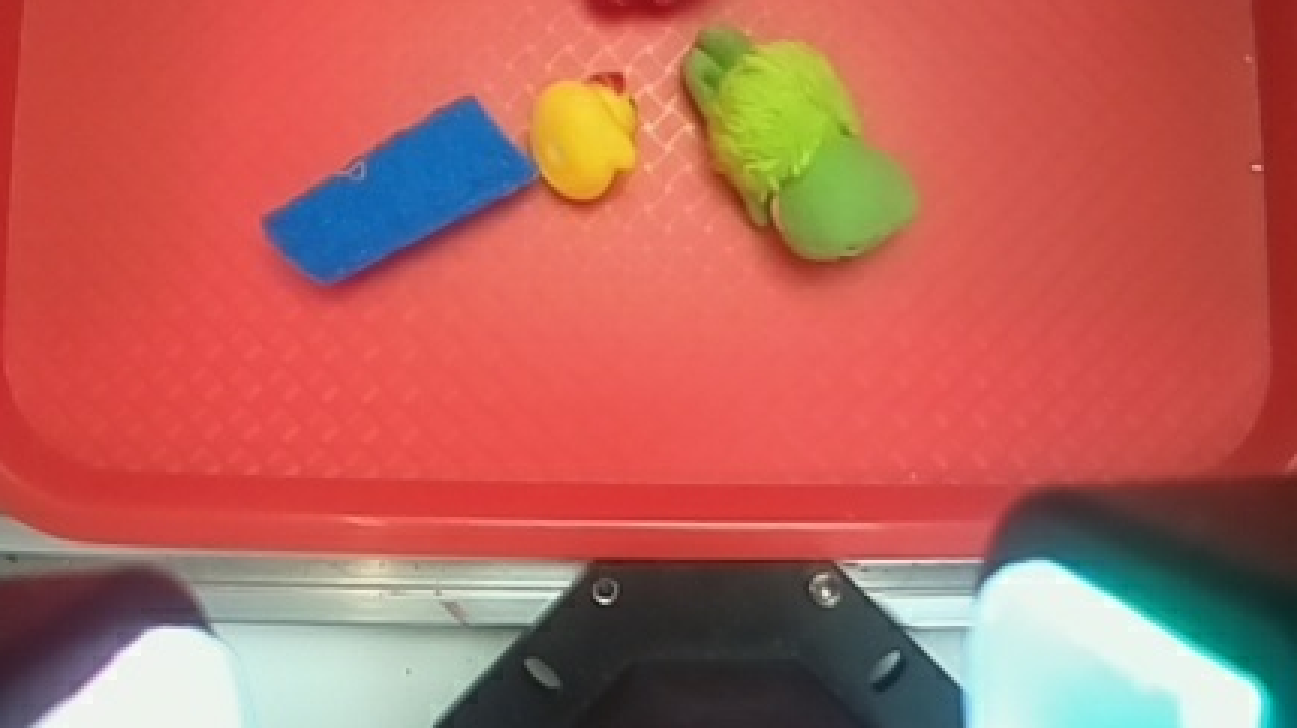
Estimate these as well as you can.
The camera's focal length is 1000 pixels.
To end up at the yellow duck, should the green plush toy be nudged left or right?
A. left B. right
A
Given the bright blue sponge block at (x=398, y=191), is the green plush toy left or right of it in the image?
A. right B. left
A
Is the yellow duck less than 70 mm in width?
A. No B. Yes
B
